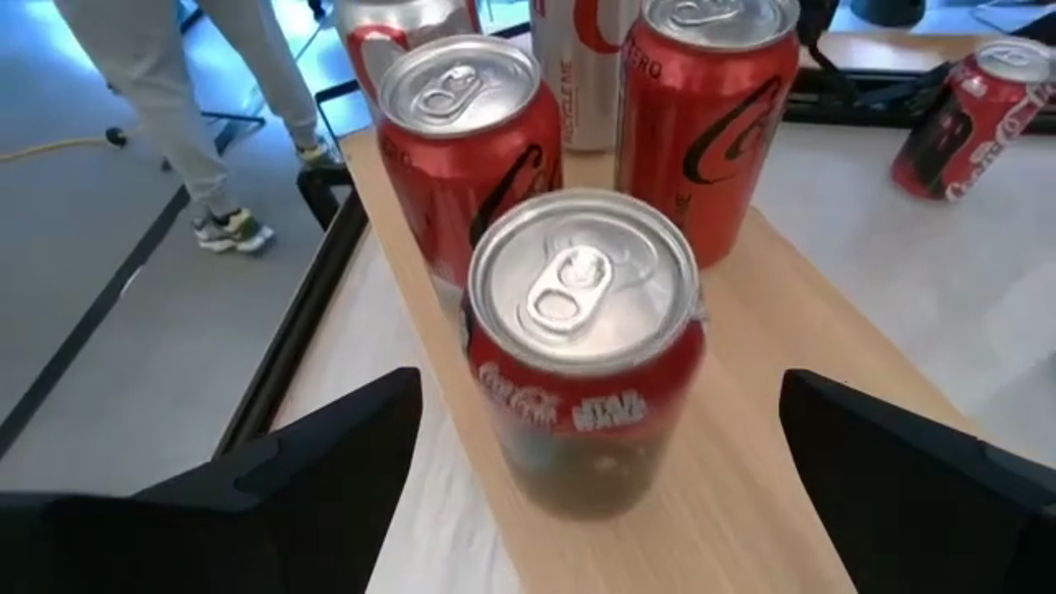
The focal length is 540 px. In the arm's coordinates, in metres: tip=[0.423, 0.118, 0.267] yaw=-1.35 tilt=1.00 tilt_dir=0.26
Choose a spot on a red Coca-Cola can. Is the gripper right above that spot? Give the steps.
Red Coca-Cola can: pixel (581, 347)
Going straight down, the gripper lands at: (582, 422)
Error right in the picture ≈ 0.001 m
Error up in the picture ≈ 0.012 m
Picture right, in the arm's axes = (cos(yaw), sin(yaw)) = (cos(-1.35), sin(-1.35)) = (0.219, -0.976)
Picture up, in the arm's axes = (-sin(yaw), cos(yaw)) = (0.976, 0.219)
Move = error right × picture right + error up × picture up = 0.001 × (0.219, -0.976) + 0.012 × (0.976, 0.219) = (0.012, 0.002) m
New position = tip + move = (0.423, 0.118) + (0.012, 0.002) = (0.435, 0.120) m
Length of the move = √(0.012² + 0.002²) = 0.012 m
Lined up (within 0.02 m)? 0.012 < 0.02, so yes
